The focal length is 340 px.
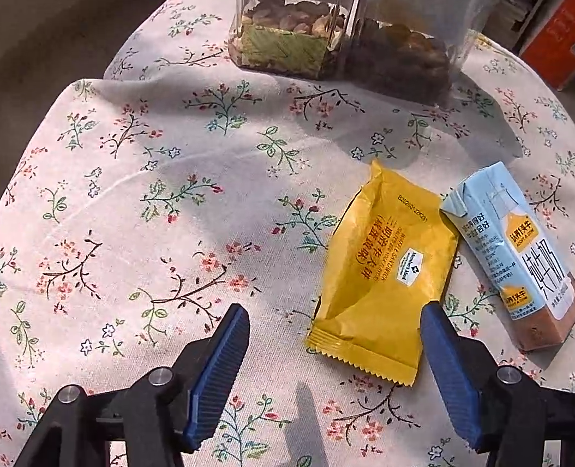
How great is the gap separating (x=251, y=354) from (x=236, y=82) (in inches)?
7.12

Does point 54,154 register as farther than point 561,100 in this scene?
No

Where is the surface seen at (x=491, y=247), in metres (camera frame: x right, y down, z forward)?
(0.116, 0.009, 0.167)

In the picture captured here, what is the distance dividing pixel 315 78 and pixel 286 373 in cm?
21.8

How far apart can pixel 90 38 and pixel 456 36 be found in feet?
3.096

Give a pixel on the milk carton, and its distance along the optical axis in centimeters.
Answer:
(516, 256), 16.1 centimeters

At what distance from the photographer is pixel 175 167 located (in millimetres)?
216

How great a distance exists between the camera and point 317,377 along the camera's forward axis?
6.73 inches

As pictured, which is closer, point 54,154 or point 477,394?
point 477,394

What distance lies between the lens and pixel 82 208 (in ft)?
0.663

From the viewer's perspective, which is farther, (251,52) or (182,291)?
(251,52)

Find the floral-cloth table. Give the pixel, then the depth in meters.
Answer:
[178,192], 0.210 meters

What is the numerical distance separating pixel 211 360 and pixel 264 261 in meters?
0.110

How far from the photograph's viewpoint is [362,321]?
166 millimetres

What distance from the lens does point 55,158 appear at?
0.716ft

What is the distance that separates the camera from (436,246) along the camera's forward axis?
0.192 m

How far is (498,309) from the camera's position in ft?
0.612

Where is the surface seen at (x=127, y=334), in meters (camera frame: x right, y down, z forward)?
(-0.093, 0.057, 0.172)

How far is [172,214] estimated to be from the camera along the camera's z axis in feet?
0.672
